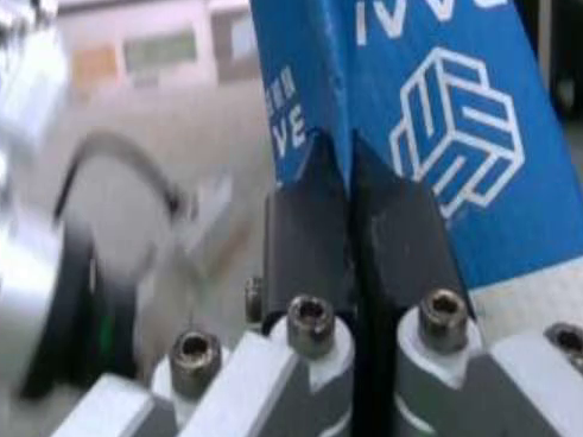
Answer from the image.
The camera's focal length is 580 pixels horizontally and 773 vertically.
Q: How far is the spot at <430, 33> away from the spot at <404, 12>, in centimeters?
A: Somewhere around 0.8 cm.
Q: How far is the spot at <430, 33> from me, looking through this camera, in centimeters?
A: Estimated at 15.2 cm.
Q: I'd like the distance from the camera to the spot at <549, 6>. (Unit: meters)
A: Roughly 1.486 m.
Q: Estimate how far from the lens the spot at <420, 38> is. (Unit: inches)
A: The depth is 6.0 in.
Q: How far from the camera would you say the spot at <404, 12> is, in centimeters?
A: The depth is 15.2 cm.
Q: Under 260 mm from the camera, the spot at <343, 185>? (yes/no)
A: yes
